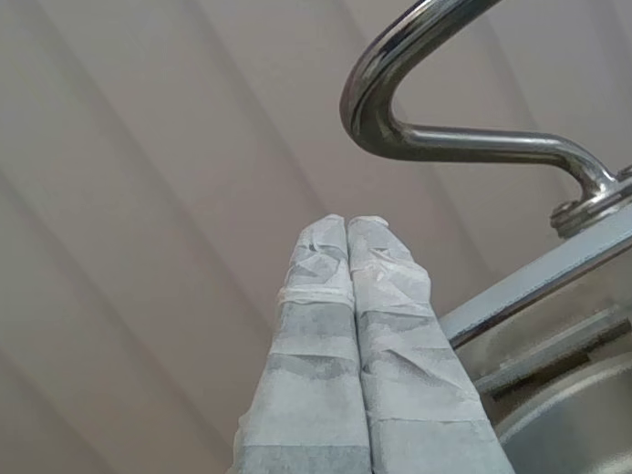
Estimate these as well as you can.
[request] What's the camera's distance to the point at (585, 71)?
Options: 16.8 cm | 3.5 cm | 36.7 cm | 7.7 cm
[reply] 36.7 cm
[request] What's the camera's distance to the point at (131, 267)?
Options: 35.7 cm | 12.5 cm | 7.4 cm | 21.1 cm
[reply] 35.7 cm
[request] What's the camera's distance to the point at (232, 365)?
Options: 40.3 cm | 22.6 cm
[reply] 40.3 cm
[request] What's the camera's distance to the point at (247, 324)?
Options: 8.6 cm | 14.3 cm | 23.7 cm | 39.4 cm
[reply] 39.4 cm
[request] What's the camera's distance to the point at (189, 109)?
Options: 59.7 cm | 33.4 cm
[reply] 33.4 cm
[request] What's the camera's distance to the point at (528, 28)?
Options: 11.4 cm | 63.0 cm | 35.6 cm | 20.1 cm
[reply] 35.6 cm
